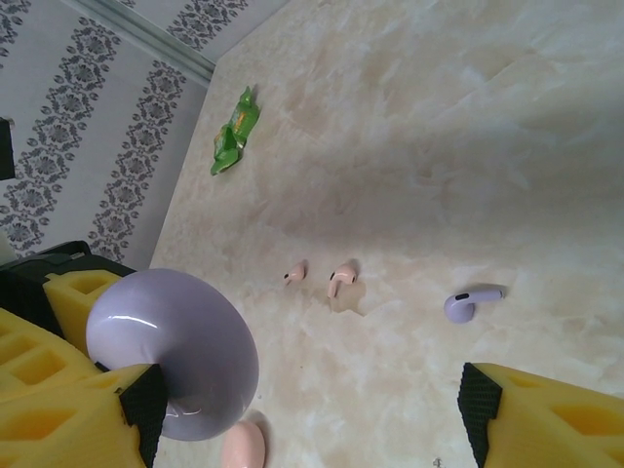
Can you tell how far the spot at pixel column 436, row 425 is from the camera, in centimeters? Digits only.
Answer: 21.4
What is the Euclidean distance between the spot at pixel column 603, row 396 and the case near column 175, row 351, in centimeters? Digits only.
Answer: 8.8
The spot at pixel column 100, row 105 or the case near column 175, row 351, which one's closer?
Answer: case near column 175, row 351
Between the spot at pixel column 603, row 396 and the spot at pixel column 140, row 196, which is nearer the lens?
Answer: spot at pixel column 603, row 396
Judging from the image, how far is the spot at pixel column 436, row 425 from the spot at pixel column 135, row 431, in centimeters? Digits only.
Answer: 18.4
